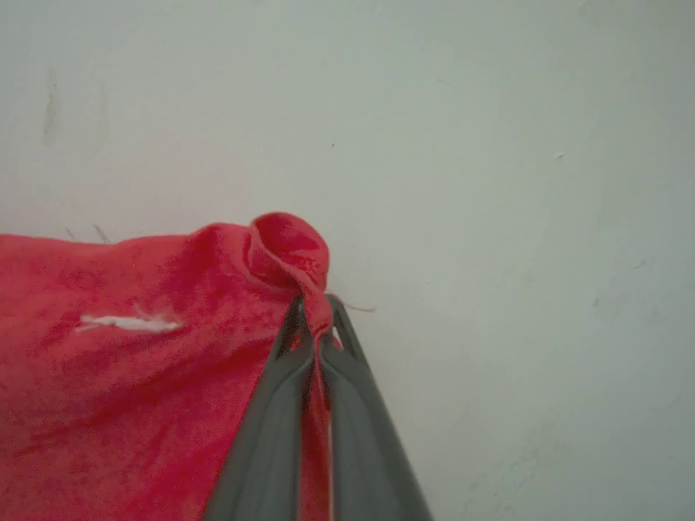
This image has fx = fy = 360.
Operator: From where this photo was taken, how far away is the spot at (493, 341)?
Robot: 20.2 centimetres, roughly.
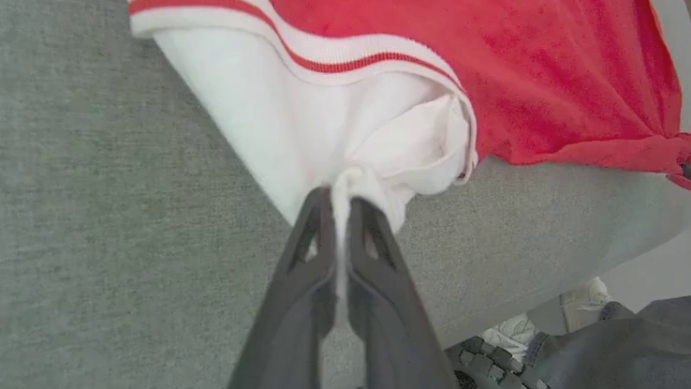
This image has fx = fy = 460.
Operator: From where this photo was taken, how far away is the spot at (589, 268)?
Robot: 32.7 centimetres, roughly.
